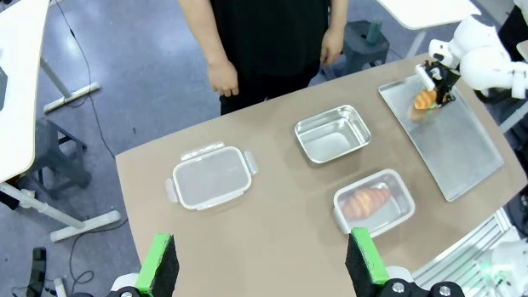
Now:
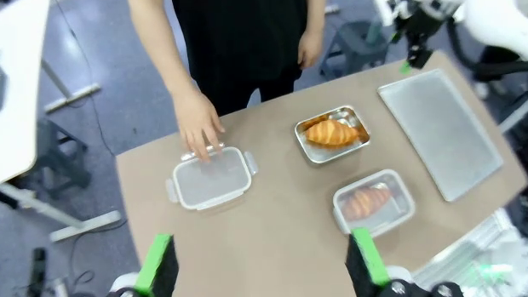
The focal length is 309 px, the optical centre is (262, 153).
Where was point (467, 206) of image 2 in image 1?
[467, 206]
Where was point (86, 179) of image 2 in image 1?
[86, 179]
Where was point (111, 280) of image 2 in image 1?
[111, 280]
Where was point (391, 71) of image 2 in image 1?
[392, 70]
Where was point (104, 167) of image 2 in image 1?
[103, 167]
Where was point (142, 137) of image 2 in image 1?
[142, 137]
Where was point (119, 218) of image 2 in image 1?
[119, 218]
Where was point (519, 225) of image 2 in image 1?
[520, 225]
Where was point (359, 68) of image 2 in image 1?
[360, 67]
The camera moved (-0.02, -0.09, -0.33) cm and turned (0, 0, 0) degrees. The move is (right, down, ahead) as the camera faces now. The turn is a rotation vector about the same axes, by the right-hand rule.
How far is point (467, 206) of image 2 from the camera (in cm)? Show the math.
Same point in image 1: (467, 206)
Lens distortion: too large to triangulate
Depth by eye ≈ 74.9 cm
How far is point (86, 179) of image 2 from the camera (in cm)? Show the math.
Same point in image 1: (86, 179)
Lens distortion: too large to triangulate
Depth by eye ≈ 167.4 cm
